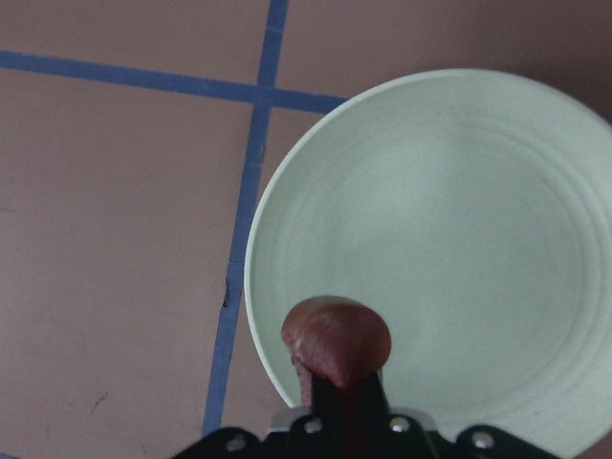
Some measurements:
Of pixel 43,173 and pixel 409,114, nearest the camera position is pixel 409,114.
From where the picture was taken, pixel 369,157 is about 227 millimeters away.
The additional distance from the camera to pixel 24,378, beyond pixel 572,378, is 44 millimeters.
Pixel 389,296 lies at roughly 233 millimeters from the camera.
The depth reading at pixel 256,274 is 223 millimeters.
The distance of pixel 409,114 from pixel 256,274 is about 110 millimeters.
